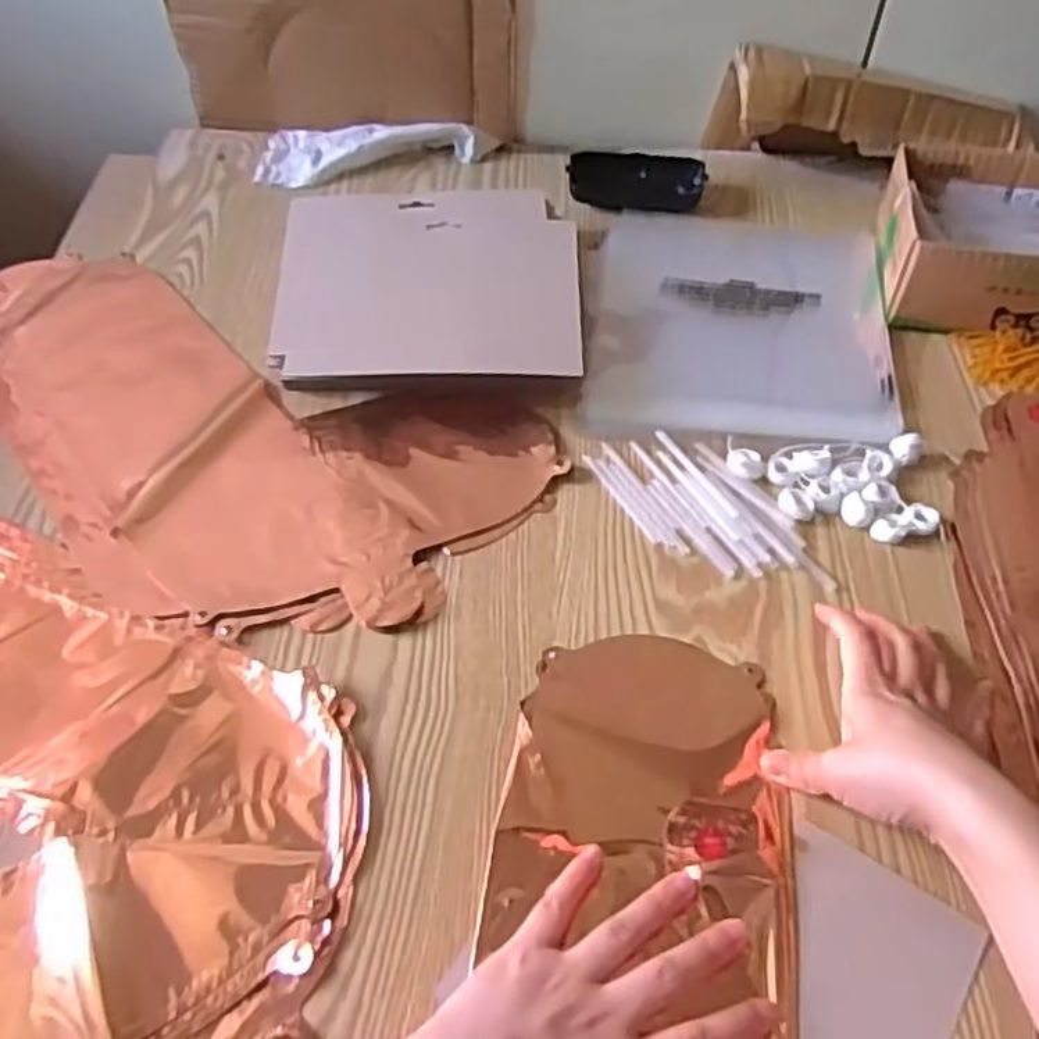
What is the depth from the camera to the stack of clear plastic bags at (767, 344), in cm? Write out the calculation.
Opposite edges: (587, 333), (890, 335)
Physical size across the line of sight ≈ 21.8 cm
Apparent size = √((890 - 587)² + (335 - 333)²) = 303 px
Focal length ≈ 900 px
Depth = focal length × physical size / apparent size = 900 × 21.8 / 303 = 64.8 cm
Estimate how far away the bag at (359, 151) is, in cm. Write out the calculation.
Opposite edges: (258, 162), (496, 145)
Physical size across the line of sight ≈ 20.1 cm
Apparent size = √((496 - 258)² + (162 - 145)²) = 239 px
Depth = focal length × physical size / apparent size = 900 × 20.1 / 239 = 75.7 cm
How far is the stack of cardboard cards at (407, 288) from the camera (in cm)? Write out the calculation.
Opposite edges: (275, 292), (580, 282)
Physical size across the line of sight ≈ 21.7 cm
Apparent size = √((580 - 275)² + (292 - 282)²) = 305 px
Depth = focal length × physical size / apparent size = 900 × 21.7 / 305 = 64.0 cm
